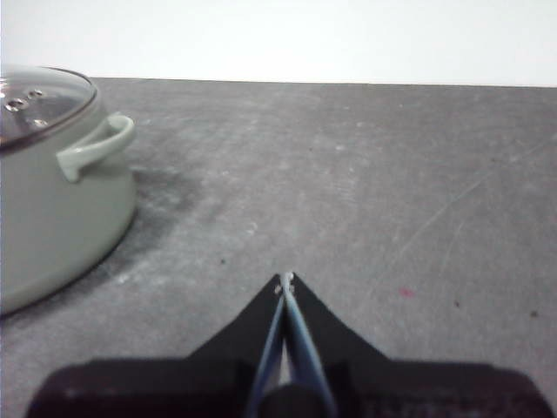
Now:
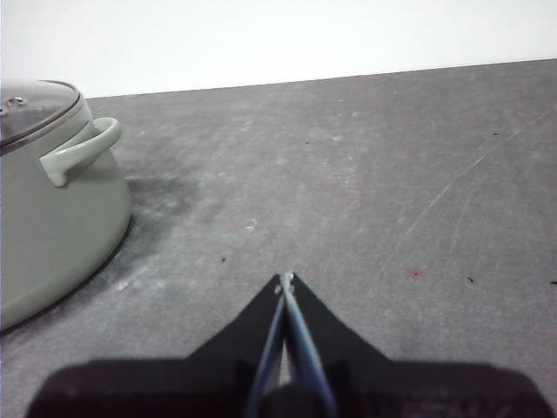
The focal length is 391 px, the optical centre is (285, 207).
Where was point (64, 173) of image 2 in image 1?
[79, 170]
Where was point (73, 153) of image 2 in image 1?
[89, 152]
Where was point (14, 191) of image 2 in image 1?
[29, 183]
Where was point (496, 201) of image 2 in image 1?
[487, 228]
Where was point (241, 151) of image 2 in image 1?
[245, 152]
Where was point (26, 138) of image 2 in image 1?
[44, 135]
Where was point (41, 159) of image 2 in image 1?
[57, 155]
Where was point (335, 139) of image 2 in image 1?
[338, 149]
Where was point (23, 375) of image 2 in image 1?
[24, 360]
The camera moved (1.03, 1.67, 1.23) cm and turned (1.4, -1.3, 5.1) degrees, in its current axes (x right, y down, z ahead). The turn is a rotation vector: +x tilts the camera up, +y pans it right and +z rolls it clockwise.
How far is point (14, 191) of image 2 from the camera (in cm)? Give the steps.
Same point in image 1: (29, 183)
Lens distortion: small
With the camera's turn undone = (29, 183) rotated by (-1.4, 1.3, -5.1) degrees = (41, 215)
Shift in x = 41 − 14 = 27 px
Pixels from centre = 41 − 285 = -244 px
Depth = (focal length × move right − pixels from centre × move ahead) / shift = (391 × 1.03 − (-244) × 1.23) / 27 = (402.73 − (-300.12)) / 27 = 702.85 / 27 = 26.0 cm
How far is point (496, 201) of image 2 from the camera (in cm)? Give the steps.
Same point in image 1: (487, 228)
Lens distortion: small
With the camera's turn undone = (487, 228) rotated by (-1.4, 1.3, -5.1) degrees = (500, 219)
Shift in y = 219 − 201 = 18 px
Pixels from centre = 219 − 207 = 12 px
Depth = (focal length × move down − pixels from centre × move ahead) / shift = (391 × 1.67 − 12 × 1.23) / 18 = (652.97 − 14.76) / 18 = 638.21 / 18 = 35.5 cm
